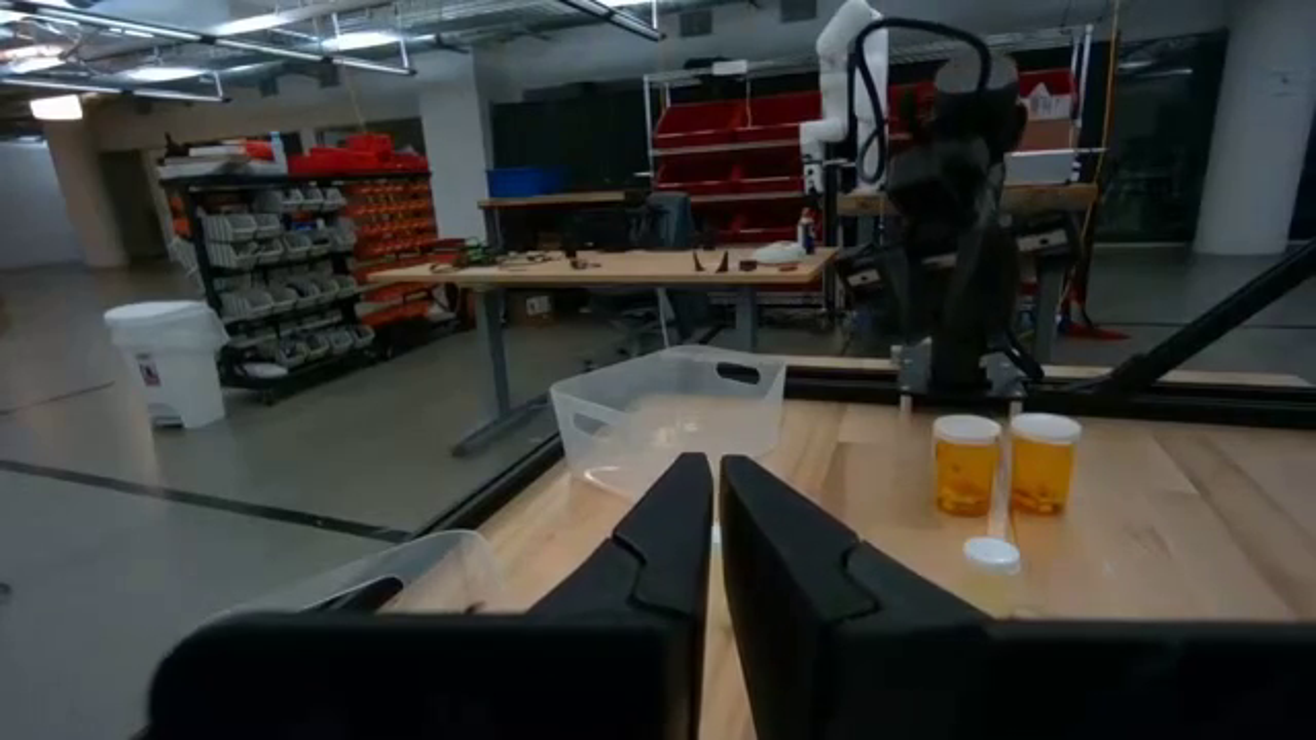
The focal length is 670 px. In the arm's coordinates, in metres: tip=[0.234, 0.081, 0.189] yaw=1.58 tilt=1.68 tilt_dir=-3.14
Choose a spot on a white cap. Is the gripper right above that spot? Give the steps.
White cap: pixel (990, 553)
Where the gripper would land: below the image
Gap right in the image ≈ 0.202 m
Gap up in the image ≈ 0.309 m
Image right, in the arm's axes = (cos(yaw), sin(yaw)) = (cos(1.58), sin(1.58)) = (-0.009, 1.000)
Image up, in the arm's axes = (-sin(yaw), cos(yaw)) = (-1.000, -0.009)
Move = gap right × image right + gap up × image up = 0.202 × (-0.009, 1.000) + 0.309 × (-1.000, -0.009) = (-0.311, 0.199) m
Target = tip + move = (0.234, 0.081) + (-0.311, 0.199) = (-0.077, 0.280) m
Distance to move = √((-0.311)² + 0.199²) = 0.369 m
Lined up (within 0.02 m)? 0.369 ≥ 0.02, so no
